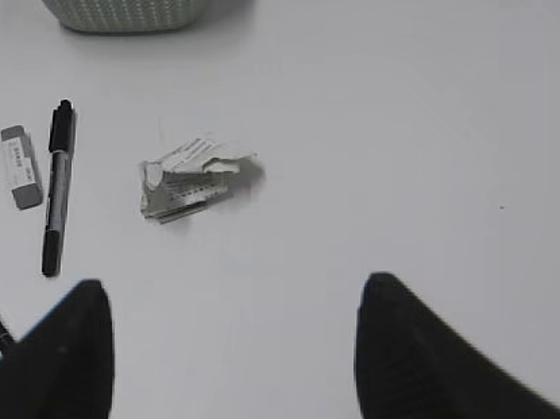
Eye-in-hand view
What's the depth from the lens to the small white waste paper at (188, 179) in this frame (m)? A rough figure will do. 0.41
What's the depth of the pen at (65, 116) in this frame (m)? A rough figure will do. 0.46
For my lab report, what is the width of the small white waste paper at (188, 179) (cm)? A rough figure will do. 4
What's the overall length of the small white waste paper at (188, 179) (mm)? 72
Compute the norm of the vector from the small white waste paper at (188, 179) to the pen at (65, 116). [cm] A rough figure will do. 11
